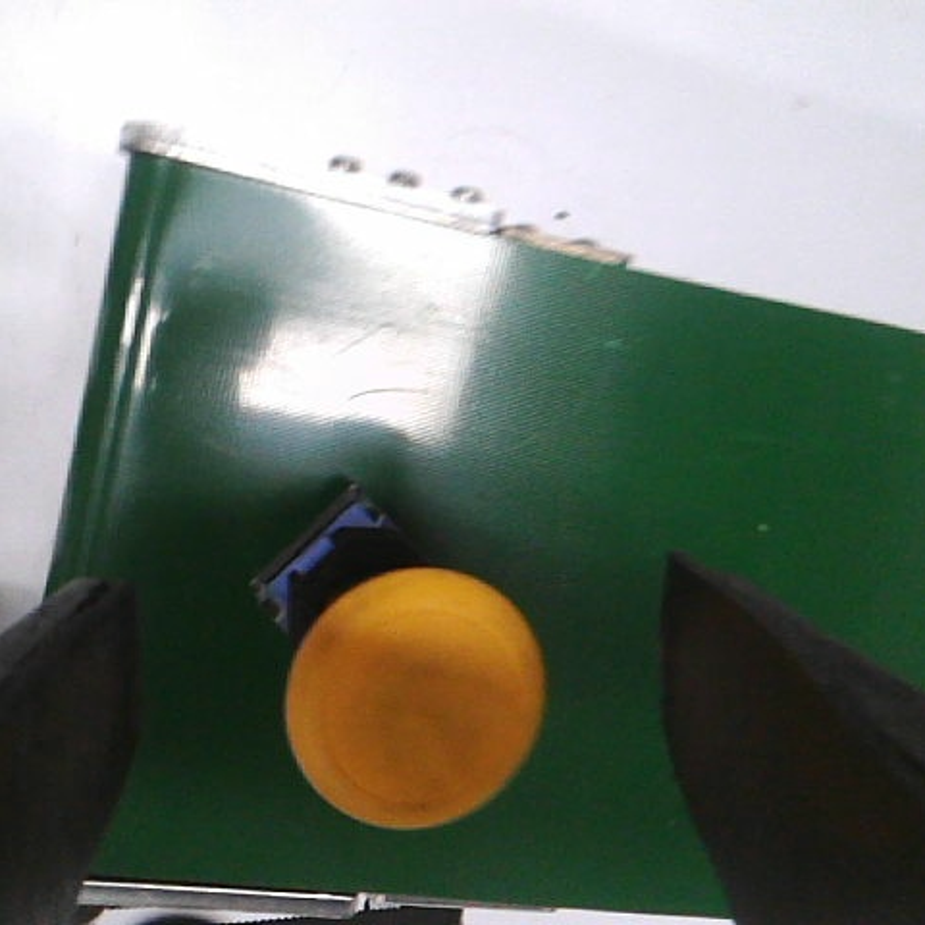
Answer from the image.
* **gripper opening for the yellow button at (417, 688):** 4 centimetres.
